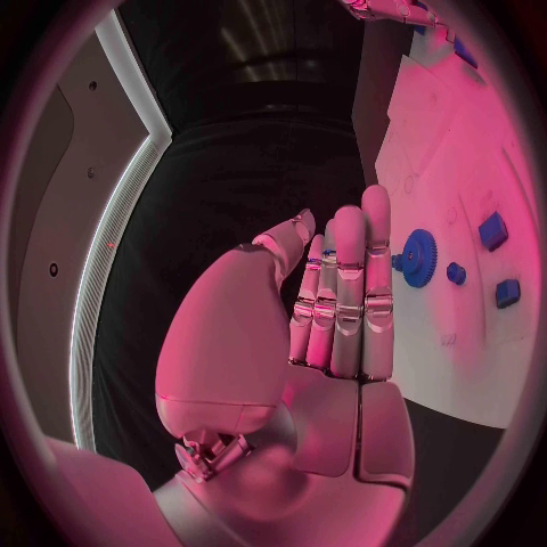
In camera coordinates, point (190, 144) has a depth of 1.11 m.
distance from point (308, 199) to point (143, 199) is roughly 1.39 m
Between point (156, 138) and point (229, 210), the distance is 1.31 m.
Point (190, 144) lies at a distance from point (235, 120) of about 0.45 m.
The depth of point (308, 199) is 0.76 m.
Checking point (229, 210) against point (174, 171), the one with less depth is point (229, 210).
The camera is separated from point (156, 138) by 1.07 m.
